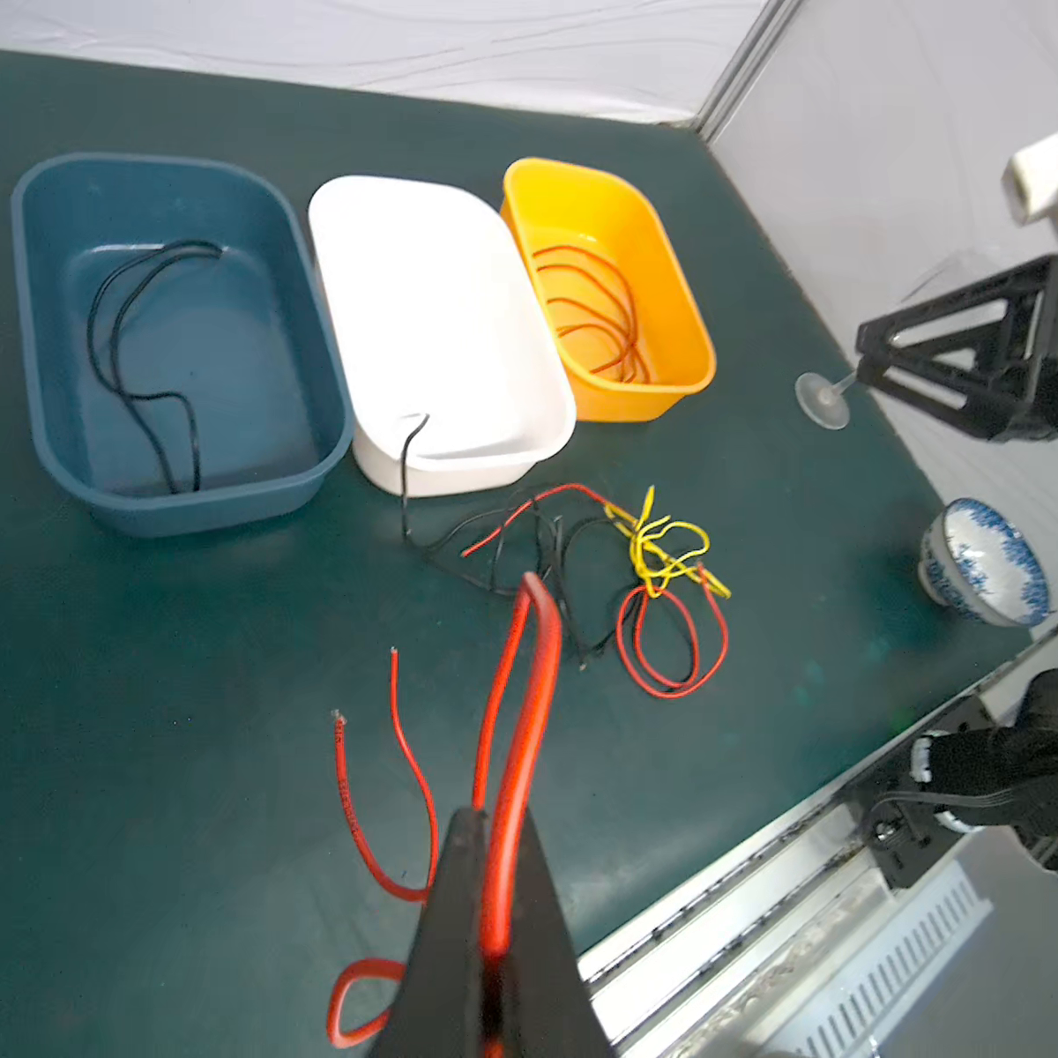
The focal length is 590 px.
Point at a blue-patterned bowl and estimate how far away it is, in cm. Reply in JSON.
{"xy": [977, 531], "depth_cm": 57.5}
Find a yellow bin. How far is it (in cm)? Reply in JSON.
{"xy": [636, 350], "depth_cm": 58.1}
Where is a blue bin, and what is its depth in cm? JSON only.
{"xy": [224, 332], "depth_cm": 43.1}
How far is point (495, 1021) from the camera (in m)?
0.063
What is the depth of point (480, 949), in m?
0.068
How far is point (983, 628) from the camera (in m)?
0.580
